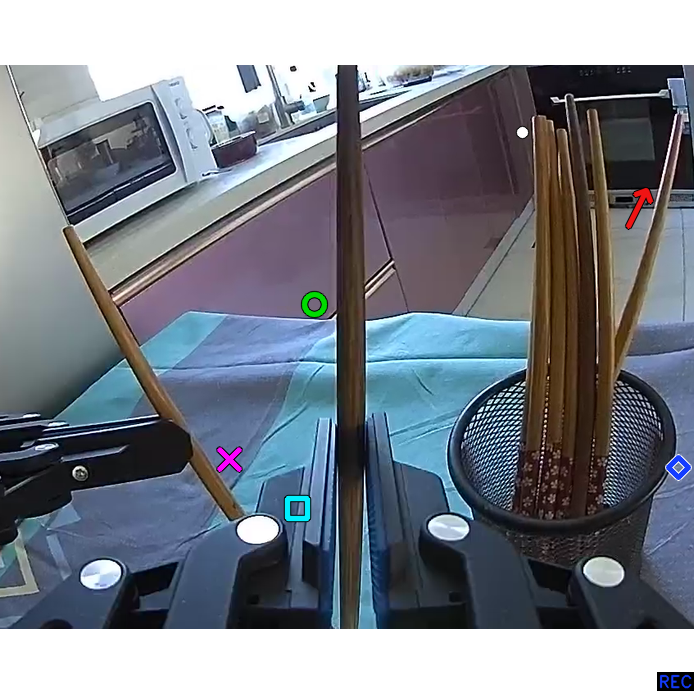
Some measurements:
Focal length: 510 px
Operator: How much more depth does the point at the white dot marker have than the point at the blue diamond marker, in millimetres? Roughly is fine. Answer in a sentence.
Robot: The front-to-back separation from the point at the blue diamond marker back to the point at the white dot marker is 1827 millimetres.
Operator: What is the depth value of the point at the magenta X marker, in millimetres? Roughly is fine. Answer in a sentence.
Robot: The estimated depth of the point at the magenta X marker from the camera is 357 millimetres.
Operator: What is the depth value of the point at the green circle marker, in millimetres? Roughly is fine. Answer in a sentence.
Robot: In this image, the depth of the point at the green circle marker is roughly 1068 millimetres.
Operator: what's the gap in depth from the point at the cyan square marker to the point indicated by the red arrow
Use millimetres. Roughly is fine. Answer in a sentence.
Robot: The camera's distance to the point indicated by the red arrow is greater than its distance to the point at the cyan square marker by 1812 millimetres.
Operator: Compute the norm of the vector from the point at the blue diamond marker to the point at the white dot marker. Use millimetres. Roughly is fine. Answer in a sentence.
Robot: distance from the point at the blue diamond marker to the point at the white dot marker is roughly 2191 millimetres
